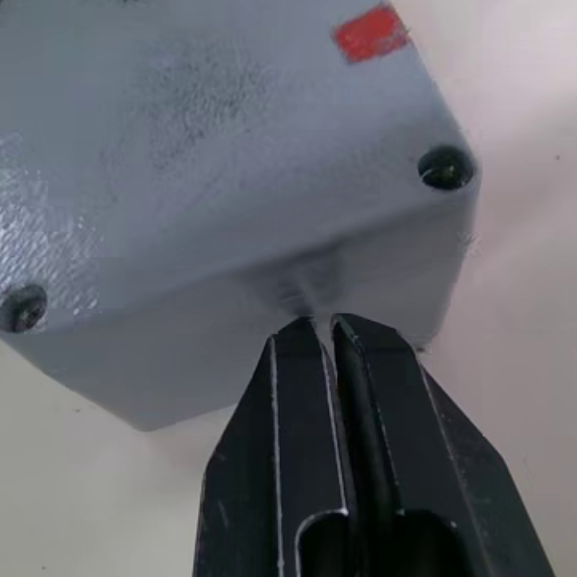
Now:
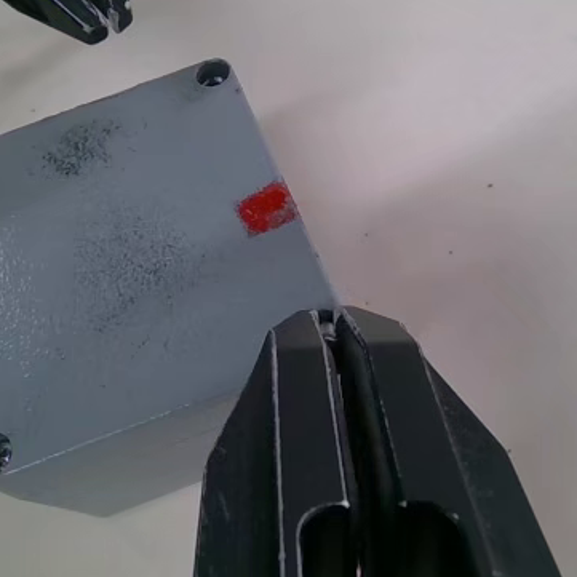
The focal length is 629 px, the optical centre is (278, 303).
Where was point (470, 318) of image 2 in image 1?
out of view
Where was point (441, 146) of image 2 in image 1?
[568, 54]
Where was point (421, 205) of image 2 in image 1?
[544, 118]
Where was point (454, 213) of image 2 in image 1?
out of view
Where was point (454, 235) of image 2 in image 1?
out of view
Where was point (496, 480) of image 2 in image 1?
on the gripper
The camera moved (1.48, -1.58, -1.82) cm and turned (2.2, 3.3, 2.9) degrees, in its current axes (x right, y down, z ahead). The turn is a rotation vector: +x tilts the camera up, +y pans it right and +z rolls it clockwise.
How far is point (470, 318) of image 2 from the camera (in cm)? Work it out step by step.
Same point in image 1: out of view, so can't triangulate
Depth by eye ≈ 16.7 cm
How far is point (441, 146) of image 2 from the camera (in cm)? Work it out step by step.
Same point in image 1: (568, 54)
Lens distortion: small
Without the rotation = (568, 54) rotated by (-2.2, -3.3, -2.9) degrees = (510, 74)
Shift in y = 74 − 146 = -72 px
Pixels from centre = 74 − 303 = -229 px
Depth = (focal length × move down − pixels from centre × move ahead) ÷ shift = (629 × (-1.58) − (-229) × (-1.82)) ÷ (-72) = (-993.82 − 416.78) ÷ (-72) = -1410.6 ÷ (-72) = 19.6 cm
